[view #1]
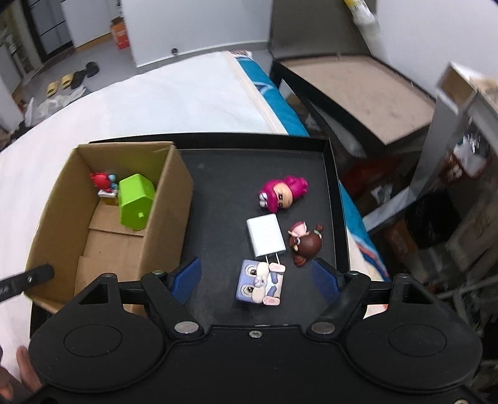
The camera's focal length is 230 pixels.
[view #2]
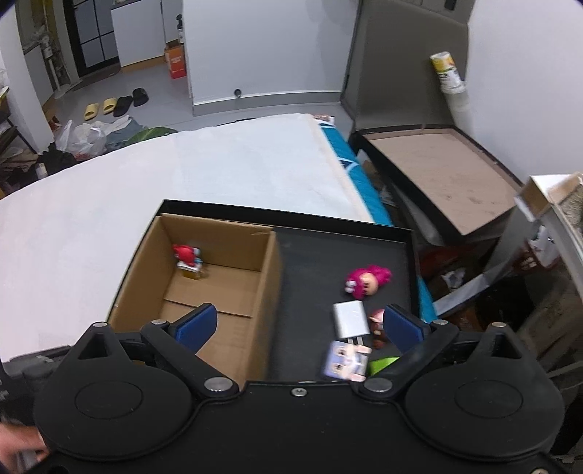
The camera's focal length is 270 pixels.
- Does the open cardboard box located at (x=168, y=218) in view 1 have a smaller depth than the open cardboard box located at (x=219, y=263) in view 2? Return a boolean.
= True
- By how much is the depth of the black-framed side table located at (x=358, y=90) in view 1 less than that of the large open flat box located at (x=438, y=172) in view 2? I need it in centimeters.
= 9.3
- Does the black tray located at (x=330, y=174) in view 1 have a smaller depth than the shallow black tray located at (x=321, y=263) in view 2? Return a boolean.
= True
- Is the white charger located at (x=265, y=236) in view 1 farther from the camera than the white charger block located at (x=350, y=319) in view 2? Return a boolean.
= False
